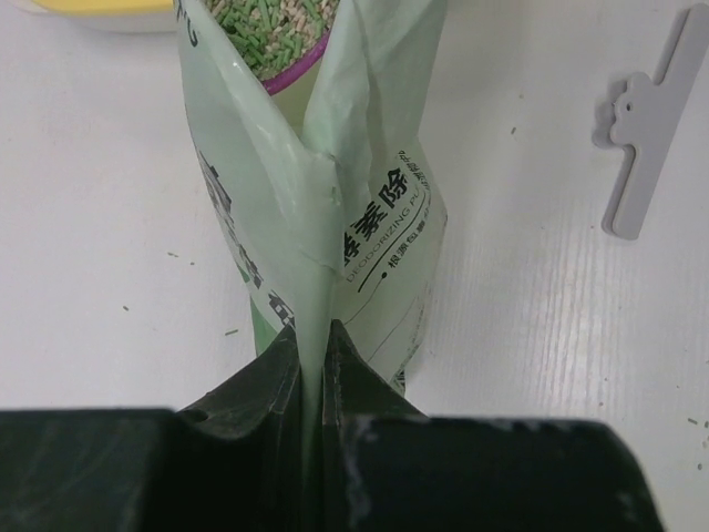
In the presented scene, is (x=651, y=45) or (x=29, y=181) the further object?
(x=29, y=181)

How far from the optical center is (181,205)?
0.374m

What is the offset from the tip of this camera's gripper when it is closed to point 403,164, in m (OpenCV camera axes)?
(0.026, -0.050, 0.001)

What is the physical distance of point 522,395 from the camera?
1.088 feet

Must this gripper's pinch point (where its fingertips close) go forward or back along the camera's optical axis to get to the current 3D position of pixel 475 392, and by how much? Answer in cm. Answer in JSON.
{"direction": "forward", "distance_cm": 18.8}

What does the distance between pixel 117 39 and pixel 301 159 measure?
14.69 inches

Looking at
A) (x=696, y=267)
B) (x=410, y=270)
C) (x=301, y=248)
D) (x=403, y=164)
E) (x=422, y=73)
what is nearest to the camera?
(x=301, y=248)

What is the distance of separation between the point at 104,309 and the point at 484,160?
31.9cm

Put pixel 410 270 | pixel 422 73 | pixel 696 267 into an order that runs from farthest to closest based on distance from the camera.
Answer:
pixel 696 267 > pixel 410 270 > pixel 422 73

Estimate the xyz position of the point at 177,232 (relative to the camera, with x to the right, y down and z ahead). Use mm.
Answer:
(-140, -27, 375)

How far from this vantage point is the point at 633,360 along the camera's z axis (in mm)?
320

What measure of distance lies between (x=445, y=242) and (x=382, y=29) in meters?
0.239

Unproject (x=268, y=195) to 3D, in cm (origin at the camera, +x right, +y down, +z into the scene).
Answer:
(-2.0, -1.6, 10.8)

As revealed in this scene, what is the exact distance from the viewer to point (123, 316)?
1.256 feet

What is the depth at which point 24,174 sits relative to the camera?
39.9 cm

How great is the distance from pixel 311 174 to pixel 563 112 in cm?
28.3

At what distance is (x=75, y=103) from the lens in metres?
0.390

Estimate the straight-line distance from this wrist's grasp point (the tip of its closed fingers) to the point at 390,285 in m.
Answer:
0.039

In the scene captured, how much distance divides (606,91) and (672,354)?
0.177 meters

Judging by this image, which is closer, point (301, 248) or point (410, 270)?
point (301, 248)

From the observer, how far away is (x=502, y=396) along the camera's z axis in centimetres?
33.4

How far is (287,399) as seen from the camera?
8.3 cm

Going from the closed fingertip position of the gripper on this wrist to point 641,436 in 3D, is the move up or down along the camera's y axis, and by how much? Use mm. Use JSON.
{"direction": "down", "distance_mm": 94}

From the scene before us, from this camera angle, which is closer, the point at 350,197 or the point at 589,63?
the point at 350,197

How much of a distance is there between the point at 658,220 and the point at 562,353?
0.106 meters

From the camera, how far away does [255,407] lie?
0.078m

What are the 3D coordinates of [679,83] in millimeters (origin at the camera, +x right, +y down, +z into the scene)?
(205, -115, 310)
